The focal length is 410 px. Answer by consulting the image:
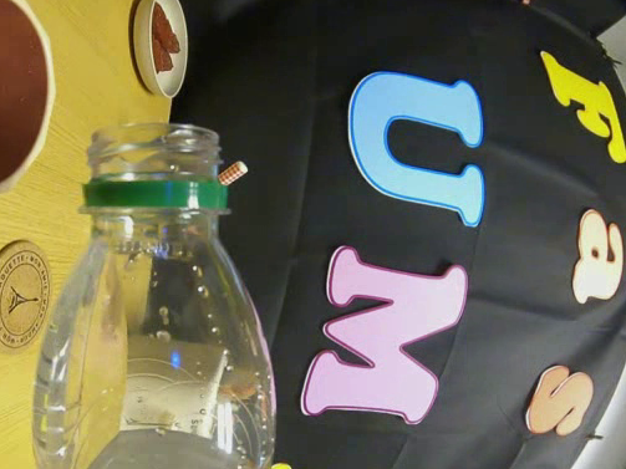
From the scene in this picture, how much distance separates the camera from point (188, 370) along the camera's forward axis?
76 millimetres

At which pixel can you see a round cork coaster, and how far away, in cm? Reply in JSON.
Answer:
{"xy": [15, 295], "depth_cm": 22.9}

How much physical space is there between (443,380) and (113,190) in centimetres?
81.1

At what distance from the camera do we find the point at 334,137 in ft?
2.432

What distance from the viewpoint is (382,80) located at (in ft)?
2.529

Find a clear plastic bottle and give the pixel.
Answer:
(154, 372)

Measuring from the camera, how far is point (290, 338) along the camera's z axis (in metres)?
0.699

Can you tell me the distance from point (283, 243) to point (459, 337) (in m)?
0.410

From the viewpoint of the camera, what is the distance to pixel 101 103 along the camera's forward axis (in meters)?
0.397

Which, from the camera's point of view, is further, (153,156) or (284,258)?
(284,258)

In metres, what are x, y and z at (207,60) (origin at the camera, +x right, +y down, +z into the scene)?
(-0.172, -0.403, 0.731)

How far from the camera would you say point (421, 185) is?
76.0cm

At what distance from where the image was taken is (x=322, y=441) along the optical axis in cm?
70.4

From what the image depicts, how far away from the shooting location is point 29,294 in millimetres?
248

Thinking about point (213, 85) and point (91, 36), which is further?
point (213, 85)

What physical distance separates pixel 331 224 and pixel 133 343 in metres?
0.657

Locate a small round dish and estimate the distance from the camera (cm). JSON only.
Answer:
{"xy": [161, 42], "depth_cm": 52.8}

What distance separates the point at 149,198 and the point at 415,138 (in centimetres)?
75.8

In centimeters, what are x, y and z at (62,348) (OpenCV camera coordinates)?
(-5.2, 2.7, 7.1)
